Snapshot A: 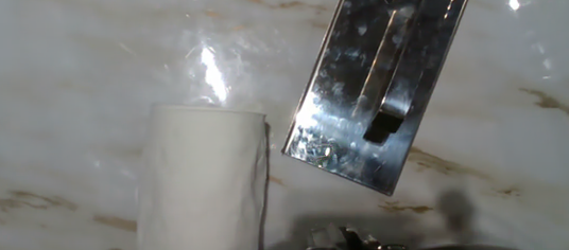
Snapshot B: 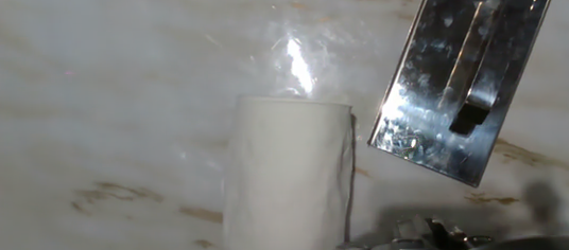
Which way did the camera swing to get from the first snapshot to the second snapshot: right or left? left
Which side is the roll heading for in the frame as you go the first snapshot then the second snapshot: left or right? right
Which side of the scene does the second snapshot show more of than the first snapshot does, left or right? left
